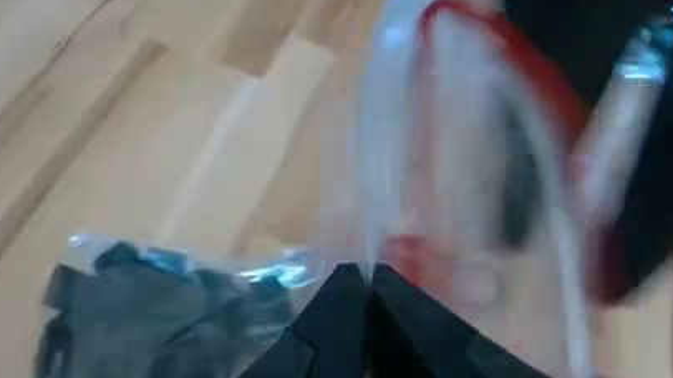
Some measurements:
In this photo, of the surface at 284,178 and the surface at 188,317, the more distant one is the surface at 284,178.
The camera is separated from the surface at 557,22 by 12.6 centimetres.
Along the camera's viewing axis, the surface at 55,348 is 21.8 centimetres out.
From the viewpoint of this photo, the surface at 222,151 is 34.0 centimetres away.
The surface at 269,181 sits 33.8 centimetres from the camera.
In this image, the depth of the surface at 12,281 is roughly 26.9 centimetres.
